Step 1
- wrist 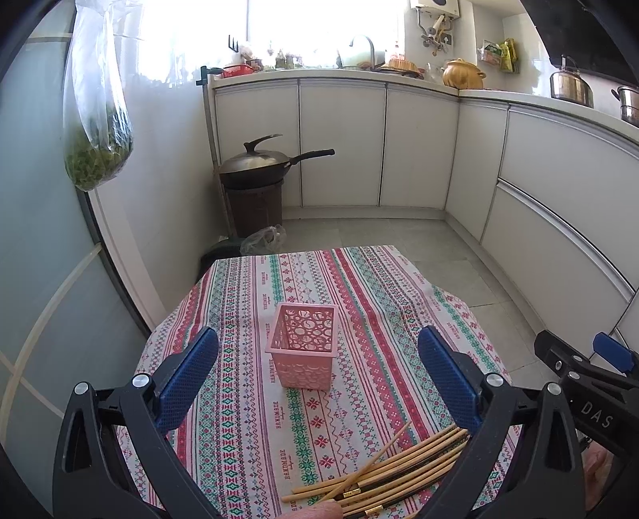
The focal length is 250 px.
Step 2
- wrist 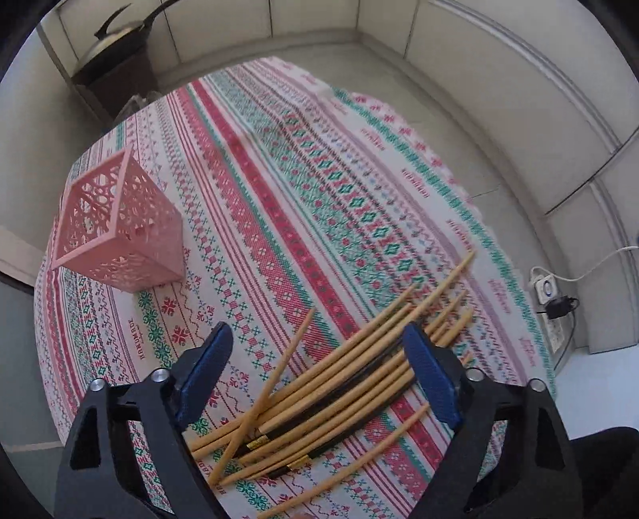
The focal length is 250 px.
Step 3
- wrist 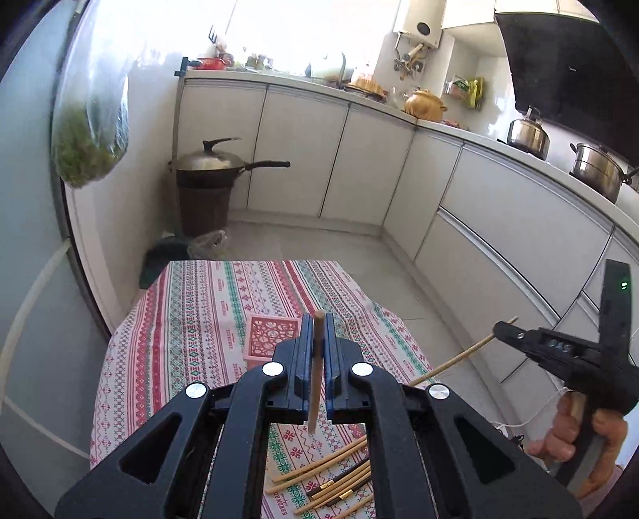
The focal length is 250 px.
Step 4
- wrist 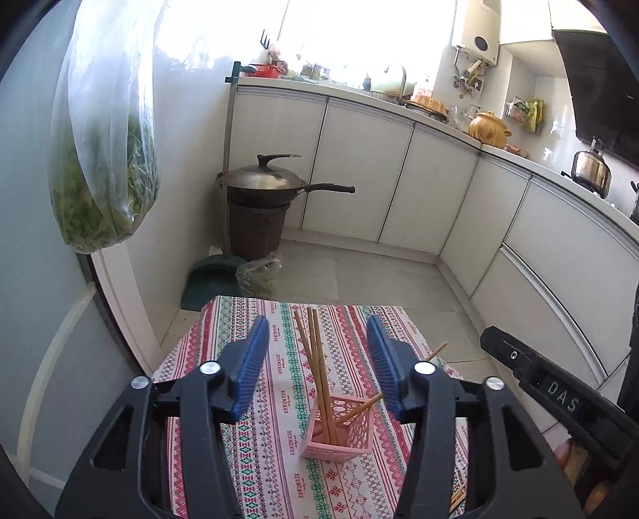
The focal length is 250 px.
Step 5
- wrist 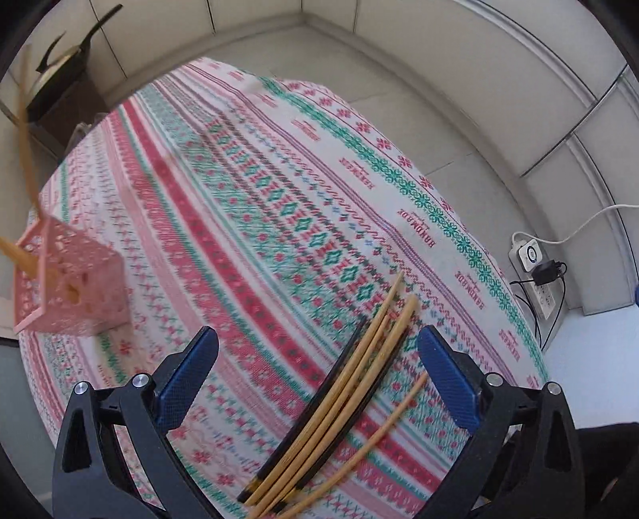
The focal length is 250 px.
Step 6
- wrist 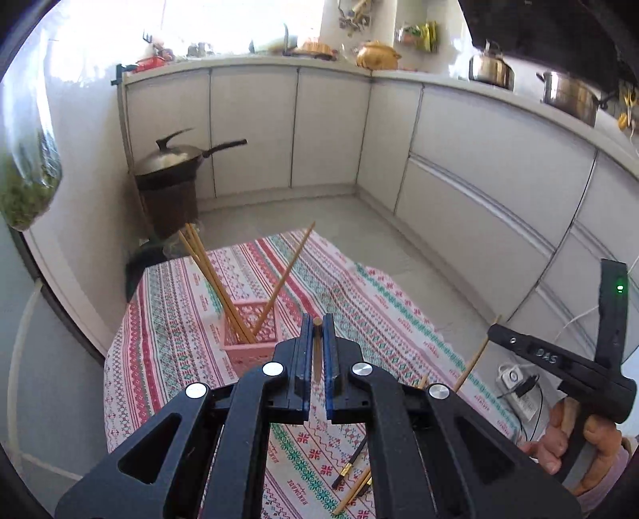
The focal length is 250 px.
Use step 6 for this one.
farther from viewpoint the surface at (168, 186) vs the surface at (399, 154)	the surface at (399, 154)
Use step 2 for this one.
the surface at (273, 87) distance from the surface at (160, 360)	14.0 in
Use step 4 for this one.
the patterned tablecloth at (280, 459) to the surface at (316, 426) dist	3.3 in
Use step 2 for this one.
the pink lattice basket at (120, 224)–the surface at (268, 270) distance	4.8 in
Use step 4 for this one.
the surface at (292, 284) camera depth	39.4 in
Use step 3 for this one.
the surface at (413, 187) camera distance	46.2 in
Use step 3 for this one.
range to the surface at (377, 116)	41.9 in
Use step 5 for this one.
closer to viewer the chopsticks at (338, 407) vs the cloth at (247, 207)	the chopsticks
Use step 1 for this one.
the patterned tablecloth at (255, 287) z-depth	18.6 in
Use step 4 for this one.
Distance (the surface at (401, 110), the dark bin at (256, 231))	31.5 in
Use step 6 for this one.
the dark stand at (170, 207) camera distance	32.1 in
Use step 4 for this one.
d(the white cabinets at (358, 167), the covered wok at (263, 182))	18.4 in
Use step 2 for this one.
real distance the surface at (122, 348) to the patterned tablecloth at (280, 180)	9.0 in
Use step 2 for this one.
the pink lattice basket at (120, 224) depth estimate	4.3 in
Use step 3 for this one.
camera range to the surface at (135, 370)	11.1 in
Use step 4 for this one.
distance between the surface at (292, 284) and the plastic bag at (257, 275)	9.8 in
